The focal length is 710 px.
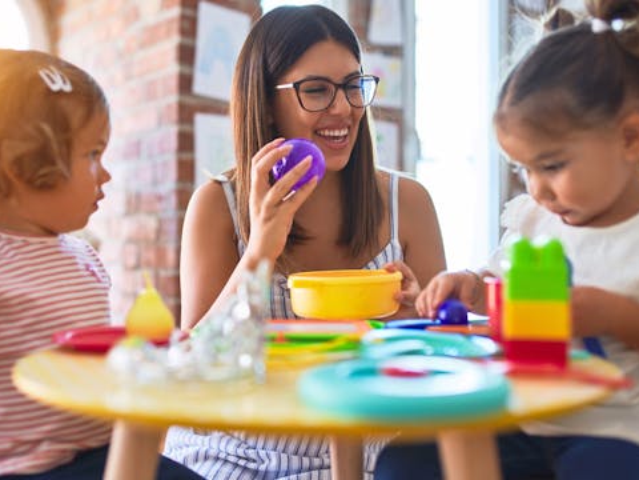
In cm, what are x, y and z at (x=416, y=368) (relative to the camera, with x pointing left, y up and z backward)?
(-8, -10, -56)

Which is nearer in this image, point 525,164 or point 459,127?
point 525,164

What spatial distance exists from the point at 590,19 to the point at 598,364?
50cm

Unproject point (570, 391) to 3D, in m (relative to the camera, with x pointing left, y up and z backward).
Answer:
(-0.18, -0.11, -0.52)

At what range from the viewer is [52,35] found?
2.51 metres

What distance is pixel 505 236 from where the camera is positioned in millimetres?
1024

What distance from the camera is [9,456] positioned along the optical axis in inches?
32.2

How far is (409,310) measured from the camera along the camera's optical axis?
115cm

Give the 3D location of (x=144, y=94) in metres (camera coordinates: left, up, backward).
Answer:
(0.53, 0.44, -2.12)

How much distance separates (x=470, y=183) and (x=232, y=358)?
9.47 ft

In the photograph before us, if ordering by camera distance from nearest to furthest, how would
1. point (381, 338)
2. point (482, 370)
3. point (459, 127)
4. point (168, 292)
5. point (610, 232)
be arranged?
1. point (482, 370)
2. point (381, 338)
3. point (610, 232)
4. point (168, 292)
5. point (459, 127)

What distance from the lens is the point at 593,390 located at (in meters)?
0.52

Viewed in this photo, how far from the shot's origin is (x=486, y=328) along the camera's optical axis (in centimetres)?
80

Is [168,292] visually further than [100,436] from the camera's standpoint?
Yes

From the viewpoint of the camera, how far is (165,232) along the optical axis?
2.04 m

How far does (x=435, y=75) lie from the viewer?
10.1 ft

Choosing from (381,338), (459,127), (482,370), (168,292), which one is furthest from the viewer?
(459,127)

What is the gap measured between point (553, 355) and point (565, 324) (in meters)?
0.03

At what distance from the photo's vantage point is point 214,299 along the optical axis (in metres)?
1.26

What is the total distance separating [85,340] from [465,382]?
369 mm

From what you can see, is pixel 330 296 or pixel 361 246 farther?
pixel 361 246

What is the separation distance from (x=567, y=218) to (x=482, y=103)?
2.45m

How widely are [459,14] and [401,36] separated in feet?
1.87
